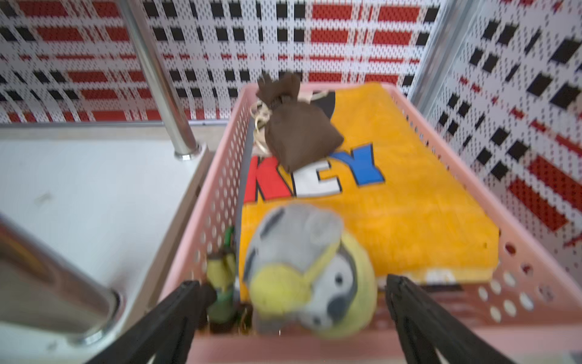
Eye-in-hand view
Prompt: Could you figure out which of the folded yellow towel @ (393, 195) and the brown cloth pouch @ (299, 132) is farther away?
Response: brown cloth pouch

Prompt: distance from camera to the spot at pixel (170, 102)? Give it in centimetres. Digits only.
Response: 19.6

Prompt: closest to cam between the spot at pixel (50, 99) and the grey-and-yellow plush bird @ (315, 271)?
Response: grey-and-yellow plush bird @ (315, 271)

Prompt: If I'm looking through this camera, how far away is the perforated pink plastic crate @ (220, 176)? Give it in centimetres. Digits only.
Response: 20.7

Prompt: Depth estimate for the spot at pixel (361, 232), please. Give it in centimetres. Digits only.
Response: 16.3

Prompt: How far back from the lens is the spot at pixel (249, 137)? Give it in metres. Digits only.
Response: 0.280

